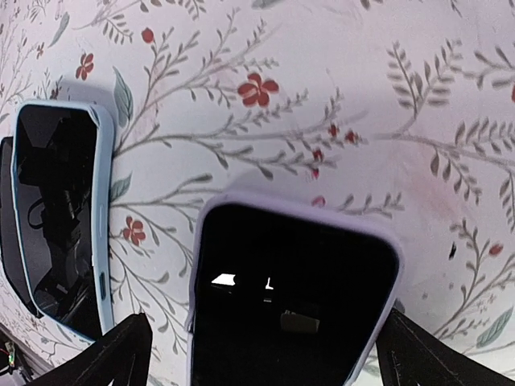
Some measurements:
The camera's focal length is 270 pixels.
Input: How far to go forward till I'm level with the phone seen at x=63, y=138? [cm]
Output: 5
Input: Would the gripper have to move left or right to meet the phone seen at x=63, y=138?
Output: left
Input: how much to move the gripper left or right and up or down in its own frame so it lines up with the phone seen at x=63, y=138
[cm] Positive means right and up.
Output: -10, 6
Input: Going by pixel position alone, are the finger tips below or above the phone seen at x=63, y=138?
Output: below
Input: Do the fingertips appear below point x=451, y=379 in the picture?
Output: no
